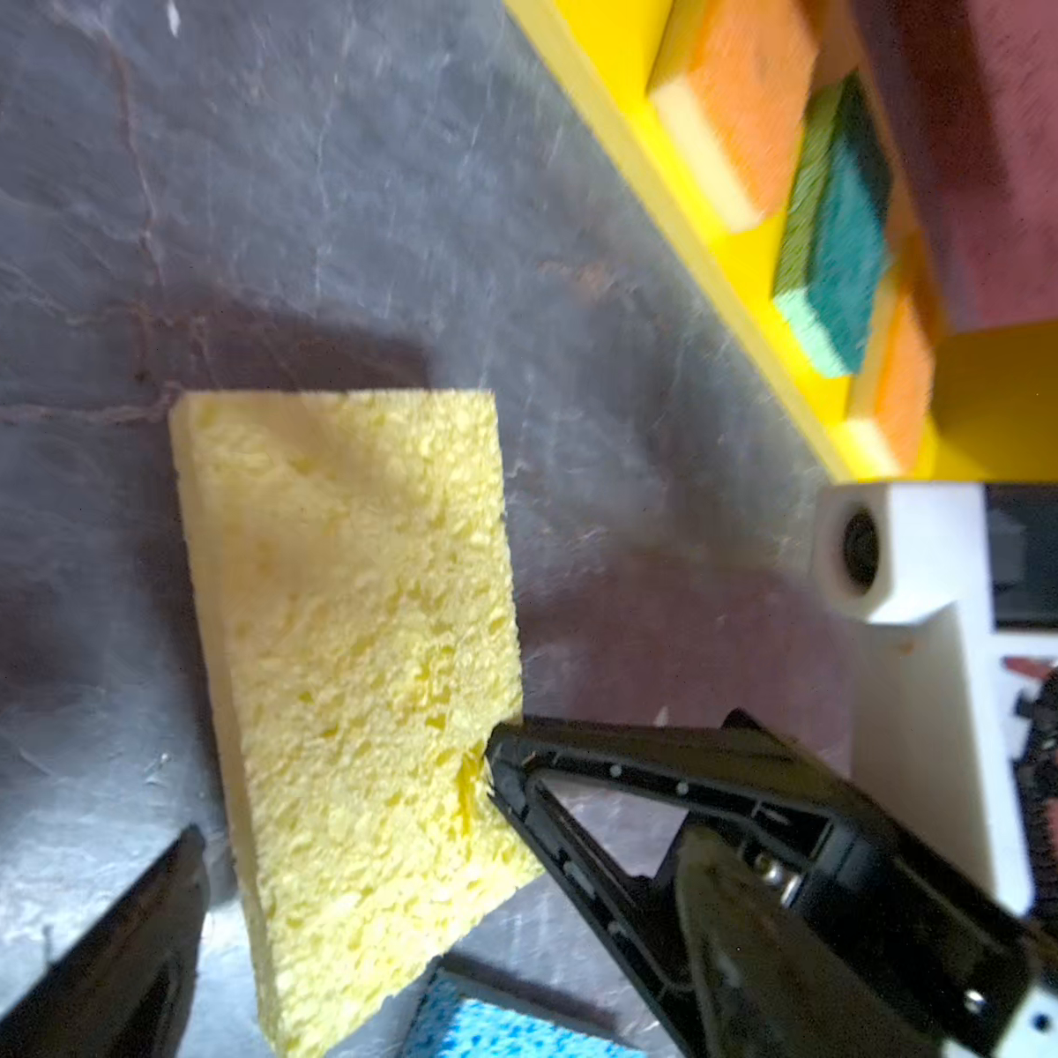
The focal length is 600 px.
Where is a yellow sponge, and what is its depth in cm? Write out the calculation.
Pixel: (352, 659)
Edge pixels: (330, 392), (392, 995)
Size in the image = √((392 − 330)² + (995 − 392)²) = 606 px
Physical size ≈ 11.8 cm
Depth = focal length × physical size / size in the image = 600 × 11.8 / 606 = 11.7 cm
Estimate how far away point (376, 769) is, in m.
0.125
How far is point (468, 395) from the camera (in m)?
0.145
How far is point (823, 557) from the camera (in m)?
0.159
